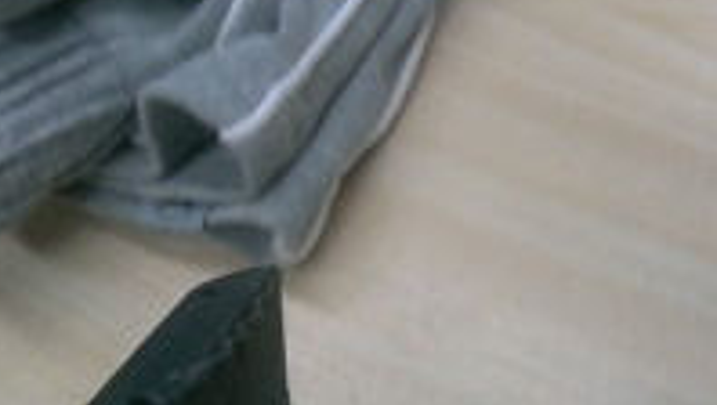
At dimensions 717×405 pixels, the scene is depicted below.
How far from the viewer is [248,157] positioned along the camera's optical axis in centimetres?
14.7

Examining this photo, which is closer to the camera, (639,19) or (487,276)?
(487,276)

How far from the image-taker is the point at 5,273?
0.178 meters

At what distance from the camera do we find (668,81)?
0.157m

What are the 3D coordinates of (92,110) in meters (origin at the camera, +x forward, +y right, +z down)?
(0.167, -0.053, -0.018)

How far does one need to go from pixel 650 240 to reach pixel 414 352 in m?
0.048

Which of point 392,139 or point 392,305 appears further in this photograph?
point 392,139

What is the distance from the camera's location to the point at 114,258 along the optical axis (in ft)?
0.568

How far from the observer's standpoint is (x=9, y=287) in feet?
0.576

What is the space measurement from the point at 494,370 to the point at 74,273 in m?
0.093

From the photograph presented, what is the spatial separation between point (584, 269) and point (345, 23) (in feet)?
0.222

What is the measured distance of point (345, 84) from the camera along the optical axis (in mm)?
165

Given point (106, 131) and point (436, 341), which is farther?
point (106, 131)

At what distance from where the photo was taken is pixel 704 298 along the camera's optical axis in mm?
130

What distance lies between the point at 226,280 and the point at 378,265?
0.193 feet

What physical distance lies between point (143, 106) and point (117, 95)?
1.9cm

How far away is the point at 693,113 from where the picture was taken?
0.497 ft

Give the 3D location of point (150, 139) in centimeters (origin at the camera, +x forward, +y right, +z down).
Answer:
(15.7, -3.9, -1.2)

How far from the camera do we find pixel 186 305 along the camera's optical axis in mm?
90

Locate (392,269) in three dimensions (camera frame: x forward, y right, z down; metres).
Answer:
(0.152, 0.007, 0.013)

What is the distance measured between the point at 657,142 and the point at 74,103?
0.384ft
